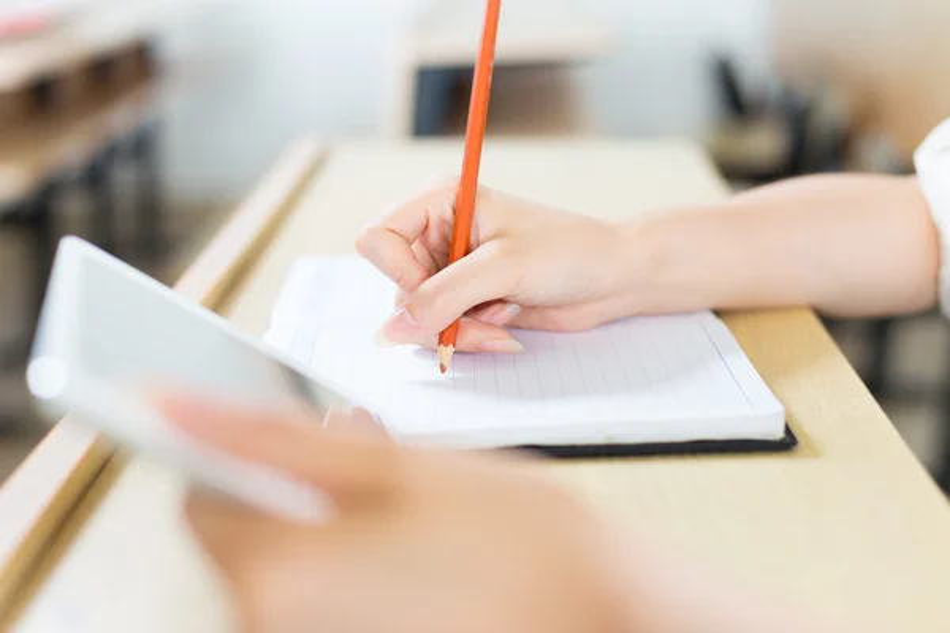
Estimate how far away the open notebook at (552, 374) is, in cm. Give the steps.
Endpoints: (263, 334), (785, 417)
Real size ≈ 18.5 cm
Size in pixels = √((785 − 263)² + (417 − 334)²) = 529 px
Focal length ≈ 1910 px
Depth = focal length × real size ÷ size in pixels = 1910 × 18.5 ÷ 529 = 66.8 cm
